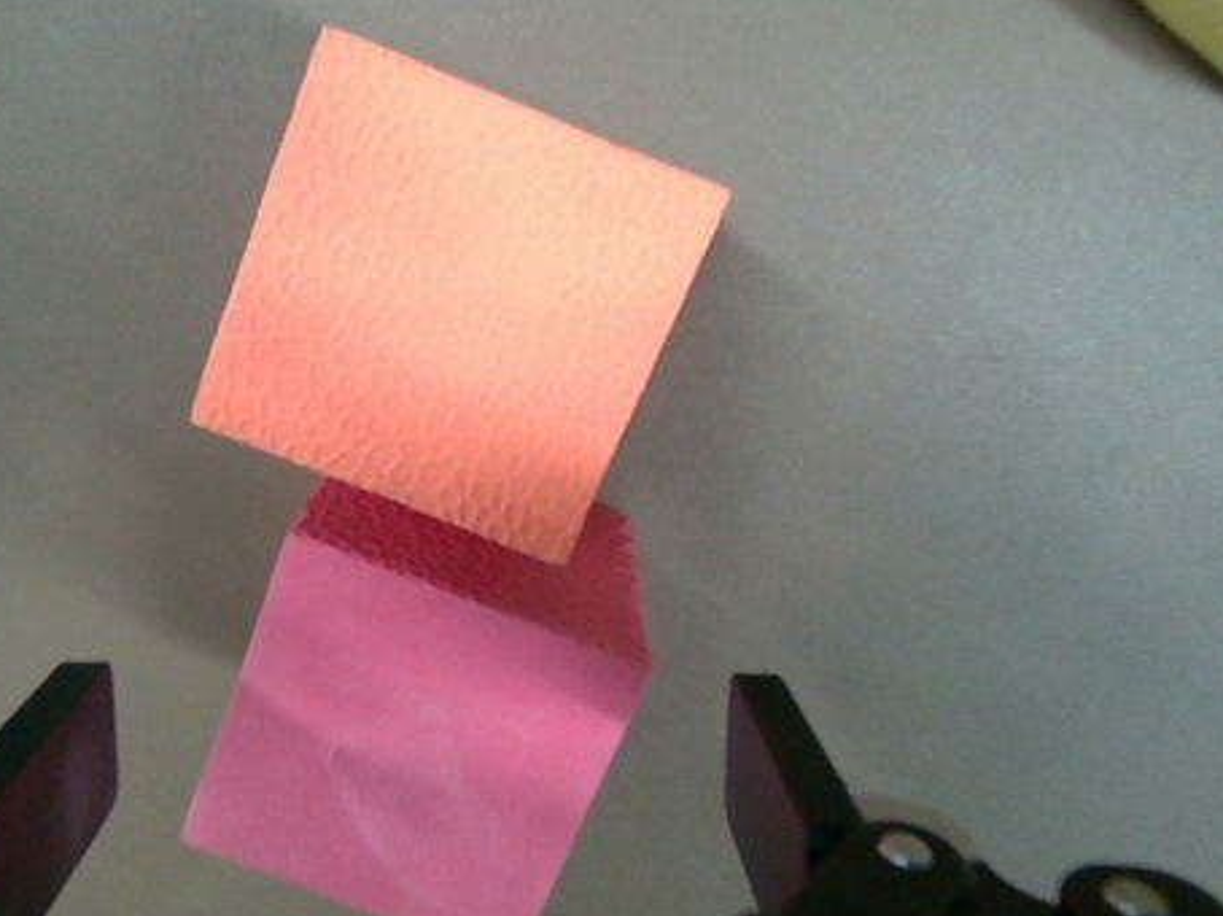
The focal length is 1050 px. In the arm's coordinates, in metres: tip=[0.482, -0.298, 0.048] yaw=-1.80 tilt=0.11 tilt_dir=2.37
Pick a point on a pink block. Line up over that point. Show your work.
Pink block: at (440, 682)
Spot straight below the gripper: (422, 726)
Error right in the image ≈ 0.004 m
Error up in the image ≈ 0.009 m
Image right, in the arm's axes = (cos(yaw), sin(yaw)) = (cos(-1.80), sin(-1.80)) = (-0.227, -0.974)
Image up, in the arm's axes = (-sin(yaw), cos(yaw)) = (0.974, -0.227)
Move = error right * image right + error up * image up = 0.004 * (-0.227, -0.974) + 0.009 * (0.974, -0.227) = (0.008, -0.006) m
Target = tip + move = (0.482, -0.298) + (0.008, -0.006) = (0.490, -0.304) m
Distance to move = sqrt(0.008^2 + (-0.006)^2) = 0.010 m
Lined up already (within 0.02 m)? 0.010 < 0.02, so yes
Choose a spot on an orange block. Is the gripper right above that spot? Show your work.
Orange block: at (464, 278)
Spot straight below the gripper: (422, 726)
Error right in the image ≈ 0.009 m
Error up in the image ≈ 0.072 m
Image right, in the arm's axes = (cos(yaw), sin(yaw)) = (cos(-1.80), sin(-1.80)) = (-0.227, -0.974)
Image up, in the arm's axes = (-sin(yaw), cos(yaw)) = (0.974, -0.227)
Move = error right * image right + error up * image up = 0.009 * (-0.227, -0.974) + 0.072 * (0.974, -0.227) = (0.068, -0.025) m
Target = tip + move = (0.482, -0.298) + (0.068, -0.025) = (0.550, -0.323) m
Distance to move = sqrt(0.068^2 + (-0.025)^2) = 0.072 m
Lined up (within 0.02 m)? 0.072 >= 0.02, so no
